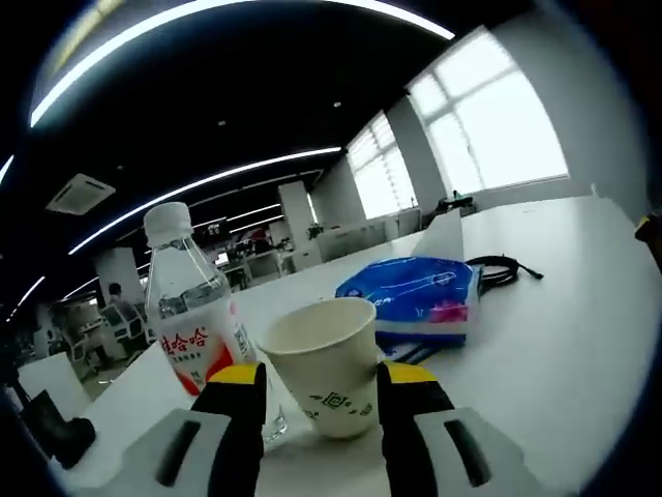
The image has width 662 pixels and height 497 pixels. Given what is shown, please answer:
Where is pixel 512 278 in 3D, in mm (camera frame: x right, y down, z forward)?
(284, 27, 250)

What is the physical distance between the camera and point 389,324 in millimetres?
205

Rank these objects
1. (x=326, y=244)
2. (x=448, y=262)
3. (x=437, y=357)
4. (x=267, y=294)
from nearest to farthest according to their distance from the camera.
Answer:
(x=437, y=357)
(x=448, y=262)
(x=267, y=294)
(x=326, y=244)

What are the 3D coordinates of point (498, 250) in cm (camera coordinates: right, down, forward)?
(39.6, -2.4, 40.1)

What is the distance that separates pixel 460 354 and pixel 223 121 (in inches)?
146.42

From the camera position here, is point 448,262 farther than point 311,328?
Yes

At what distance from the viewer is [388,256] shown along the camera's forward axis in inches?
29.38

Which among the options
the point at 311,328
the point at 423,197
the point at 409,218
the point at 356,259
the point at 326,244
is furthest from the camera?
the point at 423,197

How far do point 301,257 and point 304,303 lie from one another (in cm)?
239.0

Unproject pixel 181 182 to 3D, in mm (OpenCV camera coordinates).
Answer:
(-2968, -1564, 3490)

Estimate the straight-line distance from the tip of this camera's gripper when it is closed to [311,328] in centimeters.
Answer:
1.6

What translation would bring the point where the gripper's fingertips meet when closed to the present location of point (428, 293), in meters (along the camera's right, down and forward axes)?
(0.095, -0.020, 0.062)

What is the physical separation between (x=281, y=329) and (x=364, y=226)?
1.208m

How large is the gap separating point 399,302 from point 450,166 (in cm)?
304.3

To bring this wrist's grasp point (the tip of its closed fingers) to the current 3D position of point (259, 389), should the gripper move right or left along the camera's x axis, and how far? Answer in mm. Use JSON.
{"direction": "left", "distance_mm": 29}

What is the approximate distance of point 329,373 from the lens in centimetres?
9.3

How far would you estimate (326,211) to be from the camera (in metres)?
5.797

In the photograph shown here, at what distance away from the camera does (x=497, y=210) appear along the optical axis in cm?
110.8

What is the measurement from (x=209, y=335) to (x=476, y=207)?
9.701ft

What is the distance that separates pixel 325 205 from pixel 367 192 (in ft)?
5.236

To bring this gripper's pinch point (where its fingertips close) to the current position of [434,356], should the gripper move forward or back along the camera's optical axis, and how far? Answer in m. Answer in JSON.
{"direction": "forward", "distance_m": 0.052}

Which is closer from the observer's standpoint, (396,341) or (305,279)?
(396,341)

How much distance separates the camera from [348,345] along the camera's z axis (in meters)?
0.094

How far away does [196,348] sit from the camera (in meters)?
0.095

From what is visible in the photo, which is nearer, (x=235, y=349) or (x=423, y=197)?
(x=235, y=349)

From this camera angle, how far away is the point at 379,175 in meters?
3.986

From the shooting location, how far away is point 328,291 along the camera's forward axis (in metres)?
0.530
